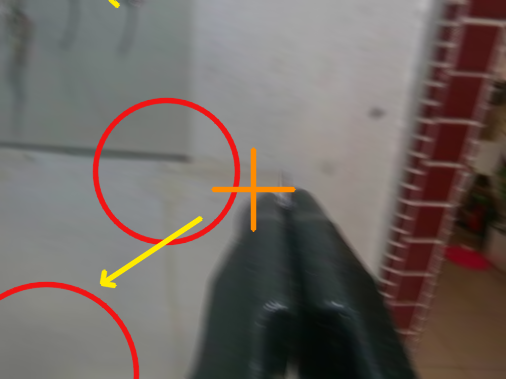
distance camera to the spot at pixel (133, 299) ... 0.48 m
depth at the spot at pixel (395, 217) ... 0.42 m
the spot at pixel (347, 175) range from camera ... 0.42 m
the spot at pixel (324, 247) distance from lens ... 0.07 m
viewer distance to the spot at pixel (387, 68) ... 0.38 m
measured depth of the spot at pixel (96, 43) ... 0.37 m
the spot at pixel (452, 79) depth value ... 0.35 m
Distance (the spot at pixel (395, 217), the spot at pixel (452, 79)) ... 0.18 m
